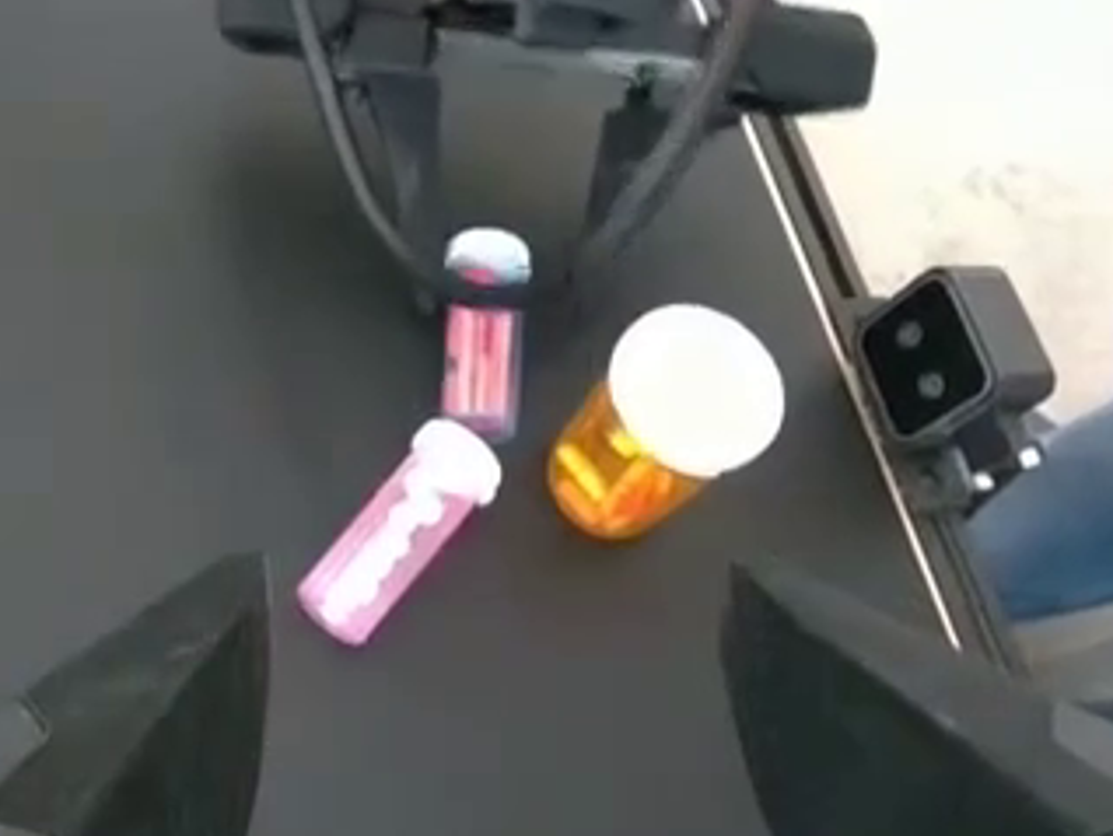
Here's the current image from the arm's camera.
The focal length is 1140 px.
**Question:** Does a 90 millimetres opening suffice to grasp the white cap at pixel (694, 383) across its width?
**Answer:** Yes.

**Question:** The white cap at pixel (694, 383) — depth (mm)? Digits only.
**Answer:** 287

